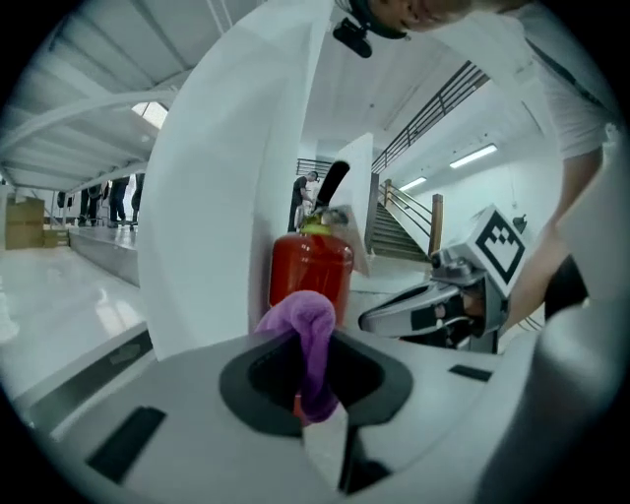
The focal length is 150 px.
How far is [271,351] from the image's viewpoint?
0.230ft

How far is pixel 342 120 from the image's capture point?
15.008ft

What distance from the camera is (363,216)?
2.186 metres

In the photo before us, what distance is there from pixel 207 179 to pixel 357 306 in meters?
0.363

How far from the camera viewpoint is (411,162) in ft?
9.394

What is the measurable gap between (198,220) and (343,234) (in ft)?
0.649

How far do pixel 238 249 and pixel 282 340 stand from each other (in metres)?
0.114

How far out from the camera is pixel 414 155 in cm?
264.2

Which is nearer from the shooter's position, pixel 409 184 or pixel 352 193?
pixel 352 193

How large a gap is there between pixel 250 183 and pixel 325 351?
0.175 meters

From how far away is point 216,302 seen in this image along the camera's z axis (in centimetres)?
16.3

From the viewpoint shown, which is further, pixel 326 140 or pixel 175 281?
pixel 326 140

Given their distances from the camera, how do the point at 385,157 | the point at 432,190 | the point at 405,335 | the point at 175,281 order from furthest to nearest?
the point at 385,157, the point at 432,190, the point at 175,281, the point at 405,335

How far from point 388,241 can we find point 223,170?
275.2cm

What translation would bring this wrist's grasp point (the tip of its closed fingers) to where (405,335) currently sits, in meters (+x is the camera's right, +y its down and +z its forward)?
(0.078, 0.025, 0.006)

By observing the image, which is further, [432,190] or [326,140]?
[326,140]

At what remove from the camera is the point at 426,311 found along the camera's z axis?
0.107 m

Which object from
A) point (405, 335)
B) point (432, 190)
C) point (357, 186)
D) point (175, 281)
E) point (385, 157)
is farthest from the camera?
point (385, 157)

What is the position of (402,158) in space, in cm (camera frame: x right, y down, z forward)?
(227.5, -239.0, 311.5)

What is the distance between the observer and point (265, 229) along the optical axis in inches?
7.96

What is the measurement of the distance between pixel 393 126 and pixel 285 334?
7.202 meters

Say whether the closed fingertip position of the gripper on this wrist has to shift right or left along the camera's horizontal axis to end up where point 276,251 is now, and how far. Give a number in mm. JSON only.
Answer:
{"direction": "left", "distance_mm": 62}

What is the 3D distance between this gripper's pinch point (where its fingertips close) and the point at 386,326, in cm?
6.9

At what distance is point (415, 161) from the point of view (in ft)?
9.188

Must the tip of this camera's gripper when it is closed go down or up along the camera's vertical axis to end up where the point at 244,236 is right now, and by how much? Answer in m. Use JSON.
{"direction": "up", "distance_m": 0.070}

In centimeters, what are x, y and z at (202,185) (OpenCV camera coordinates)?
(-13.3, -8.0, 14.6)

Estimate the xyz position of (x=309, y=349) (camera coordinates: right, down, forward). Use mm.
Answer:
(-3, 70, 94)
